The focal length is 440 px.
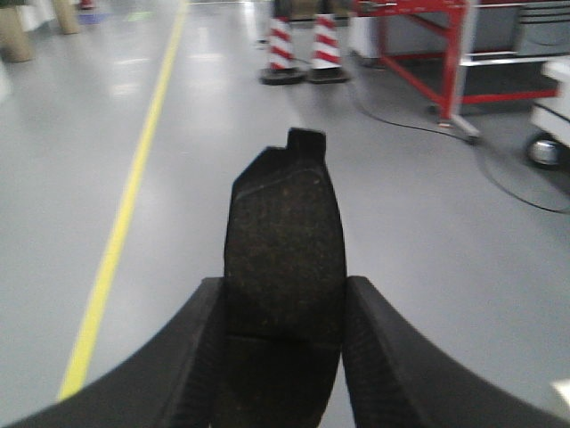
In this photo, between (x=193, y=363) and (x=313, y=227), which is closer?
(x=193, y=363)

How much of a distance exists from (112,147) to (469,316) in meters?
2.176

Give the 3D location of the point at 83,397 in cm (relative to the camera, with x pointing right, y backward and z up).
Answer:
(-3.2, -7.1, -3.2)

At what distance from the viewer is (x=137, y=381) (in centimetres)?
7.6

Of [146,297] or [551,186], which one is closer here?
[146,297]

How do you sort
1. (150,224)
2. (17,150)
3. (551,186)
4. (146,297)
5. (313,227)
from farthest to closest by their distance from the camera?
1. (17,150)
2. (551,186)
3. (150,224)
4. (146,297)
5. (313,227)

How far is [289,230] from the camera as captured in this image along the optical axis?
11.4 centimetres

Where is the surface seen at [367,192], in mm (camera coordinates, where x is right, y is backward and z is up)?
(420, -2199, 37)

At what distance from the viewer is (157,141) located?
275.4 cm

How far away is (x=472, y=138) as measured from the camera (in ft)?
8.600

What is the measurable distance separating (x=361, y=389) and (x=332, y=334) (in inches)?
0.68

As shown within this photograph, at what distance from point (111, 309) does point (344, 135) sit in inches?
69.80

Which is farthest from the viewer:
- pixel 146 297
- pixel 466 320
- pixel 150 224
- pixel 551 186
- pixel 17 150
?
pixel 17 150

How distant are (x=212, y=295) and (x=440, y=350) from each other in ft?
0.181

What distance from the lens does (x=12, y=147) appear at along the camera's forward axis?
273.6 centimetres

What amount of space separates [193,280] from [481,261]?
1114 millimetres

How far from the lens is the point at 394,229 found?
6.317 ft

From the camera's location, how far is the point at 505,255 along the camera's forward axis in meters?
1.754

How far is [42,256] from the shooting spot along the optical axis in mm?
1806

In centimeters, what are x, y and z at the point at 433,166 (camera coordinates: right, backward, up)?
(81.7, -240.5, 18.1)

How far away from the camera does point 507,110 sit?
3049mm

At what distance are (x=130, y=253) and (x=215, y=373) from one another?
181.9 centimetres

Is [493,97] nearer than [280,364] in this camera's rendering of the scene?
No
